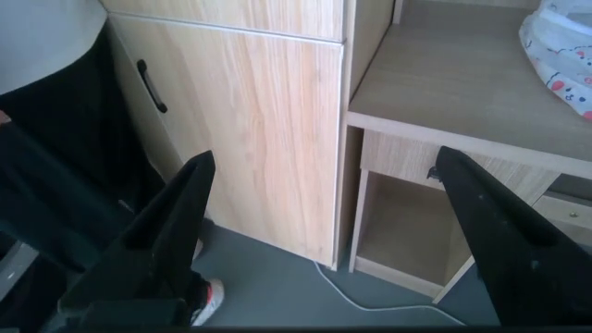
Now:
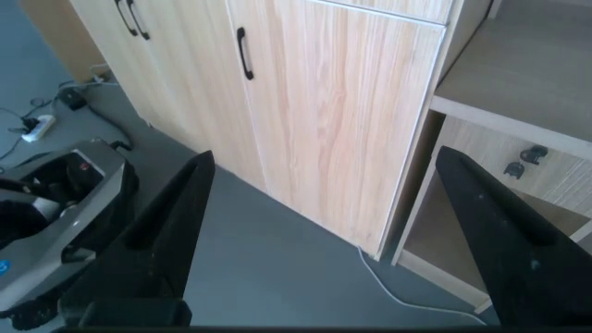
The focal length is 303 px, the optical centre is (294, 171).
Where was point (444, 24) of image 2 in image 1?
[340, 42]
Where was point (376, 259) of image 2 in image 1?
[334, 269]
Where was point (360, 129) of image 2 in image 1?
[286, 150]
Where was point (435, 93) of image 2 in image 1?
[348, 109]
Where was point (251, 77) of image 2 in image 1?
[164, 110]
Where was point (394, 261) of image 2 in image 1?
[351, 268]
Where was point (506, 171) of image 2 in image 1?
[429, 175]
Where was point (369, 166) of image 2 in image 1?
[304, 185]
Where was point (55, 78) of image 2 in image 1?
out of view
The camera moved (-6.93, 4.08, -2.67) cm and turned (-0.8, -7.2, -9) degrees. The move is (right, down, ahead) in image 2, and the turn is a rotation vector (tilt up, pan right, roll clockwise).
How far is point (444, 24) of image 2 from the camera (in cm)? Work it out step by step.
In image 1: (340, 42)
Lens distortion: small
Without the rotation = (340, 42) rotated by (0.8, 7.2, 9) degrees = (401, 45)
Shift in x = 401 - 444 = -43 px
Pixels from centre = 401 - 294 = 107 px
Depth = (focal length × move right - pixels from centre × move ahead) / shift = (303 × (-6.93) - 107 × (-2.67)) / (-43) = (-2099.79 - (-285.69)) / (-43) = -1814.1 / (-43) = 42.2 cm
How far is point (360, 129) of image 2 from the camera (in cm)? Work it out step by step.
In image 1: (286, 150)
Lens distortion: small
Without the rotation = (286, 150) rotated by (0.8, 7.2, 9) degrees = (328, 148)
Shift in x = 328 - 360 = -32 px
Pixels from centre = 328 - 294 = 34 px
Depth = (focal length × move right - pixels from centre × move ahead) / shift = (303 × (-6.93) - 34 × (-2.67)) / (-32) = (-2099.79 - (-90.78)) / (-32) = -2009.01 / (-32) = 62.8 cm
